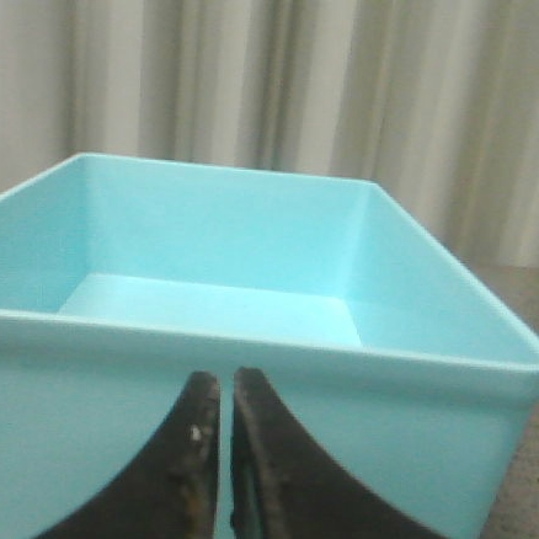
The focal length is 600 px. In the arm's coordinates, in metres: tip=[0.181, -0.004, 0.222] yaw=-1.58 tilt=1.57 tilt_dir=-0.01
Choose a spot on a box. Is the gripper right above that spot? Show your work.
Box: pixel (28, 337)
Going straight down, the gripper lands: below the picture
Error right in the picture ≈ -0.059 m
Error up in the picture ≈ 0.079 m
Picture right, in the arm's axes = (cos(yaw), sin(yaw)) = (cos(-1.58), sin(-1.58)) = (-0.009, -1.000)
Picture up, in the arm's axes = (-sin(yaw), cos(yaw)) = (1.000, -0.009)
Move = error right × picture right + error up × picture up = -0.059 × (-0.009, -1.000) + 0.079 × (1.000, -0.009) = (0.080, 0.058) m
Goal = tip + move = (0.181, -0.004) + (0.080, 0.058) = (0.261, 0.054) m
Length of the move = √(0.080² + 0.058²) = 0.099 m
Lined up (within 0.02 m)? 0.099 ≥ 0.02, so no
